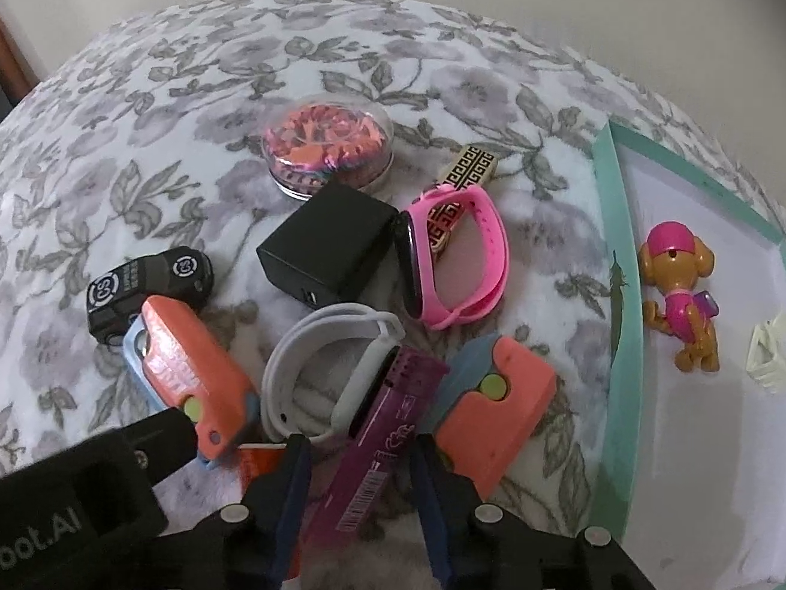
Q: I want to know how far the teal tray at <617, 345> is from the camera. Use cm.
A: 14.3 centimetres
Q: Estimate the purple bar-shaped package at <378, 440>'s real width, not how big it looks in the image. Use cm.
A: 1.6 centimetres
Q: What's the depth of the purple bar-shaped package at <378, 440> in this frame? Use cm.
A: 11.5 centimetres
